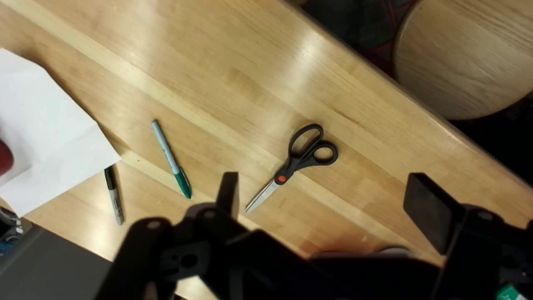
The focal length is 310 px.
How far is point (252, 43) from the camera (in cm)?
37.4
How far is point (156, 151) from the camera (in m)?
0.472
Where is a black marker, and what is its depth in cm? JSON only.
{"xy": [114, 198], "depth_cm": 51.9}
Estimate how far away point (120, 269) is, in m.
0.086
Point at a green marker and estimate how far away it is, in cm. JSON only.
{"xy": [171, 158], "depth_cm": 46.5}
